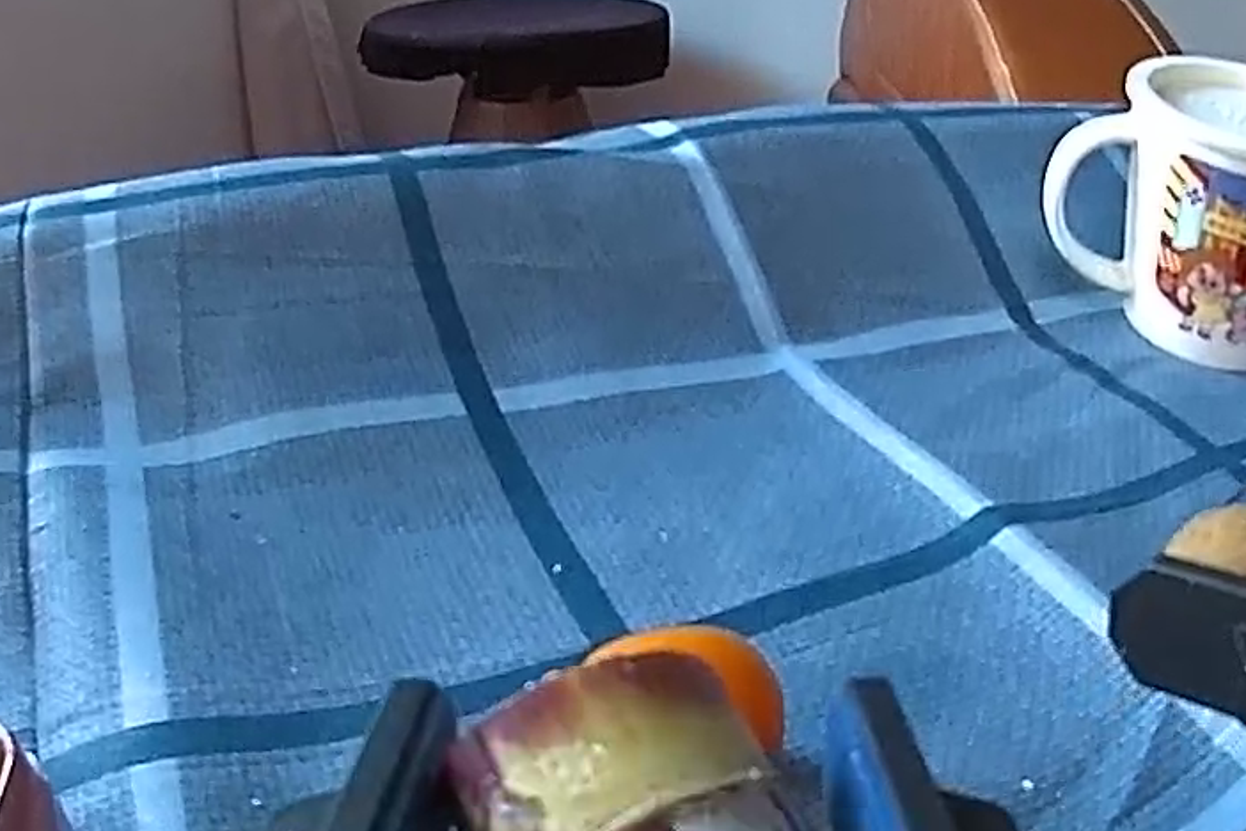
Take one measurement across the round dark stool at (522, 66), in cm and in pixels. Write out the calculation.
Real size ≈ 56.1 cm
Endpoints: (364, 66), (666, 66)
Size in pixels = 666 − 364 = 302 px
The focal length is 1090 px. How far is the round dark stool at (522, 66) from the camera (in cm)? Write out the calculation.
Distance = focal length × real size ÷ size in pixels = 1090 × 56.1 ÷ 302 = 202.5 cm
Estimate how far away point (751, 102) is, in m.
2.380
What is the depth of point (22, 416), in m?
0.274
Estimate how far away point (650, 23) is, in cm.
188.8
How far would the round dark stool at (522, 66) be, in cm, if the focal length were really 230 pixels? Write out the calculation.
Distance = focal length × real size ÷ size in pixels = 230 × 56.1 ÷ 302 = 42.7 cm
